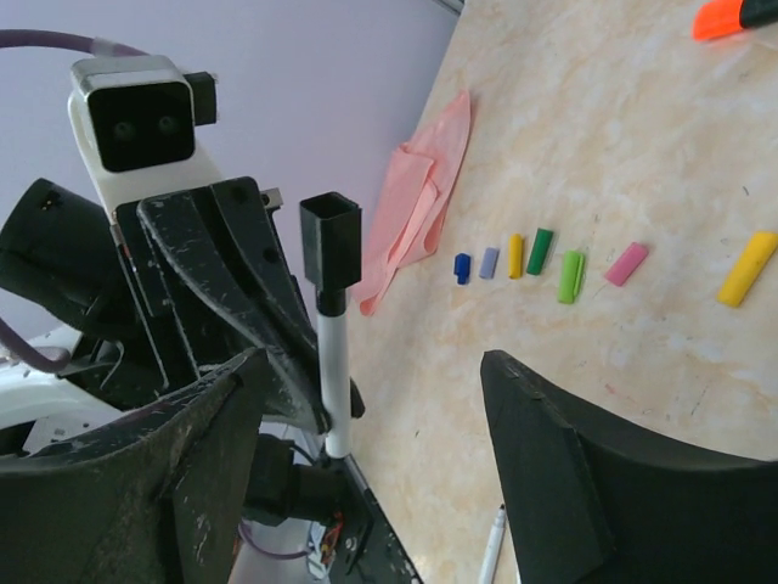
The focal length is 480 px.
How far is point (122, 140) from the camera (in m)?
0.201
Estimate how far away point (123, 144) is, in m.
0.202
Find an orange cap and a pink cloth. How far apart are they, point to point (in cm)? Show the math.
Orange cap: pixel (709, 27), depth ≈ 31.5 cm
Pink cloth: pixel (426, 164), depth ≈ 69.1 cm
Offset across the image ≈ 16.0 cm
Depth offset = 69.1 - 31.5 = 37.6 cm
Total distance = √(offset across the image² + depth offset²) = √(16.0² + 37.6²) = 40.9 cm
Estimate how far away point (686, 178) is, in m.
0.310
